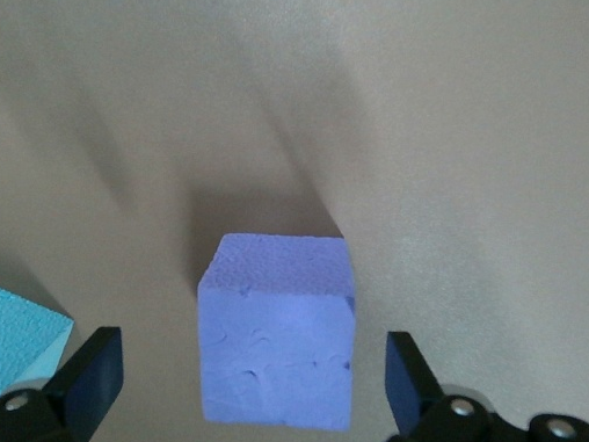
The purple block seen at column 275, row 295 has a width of 58 mm.
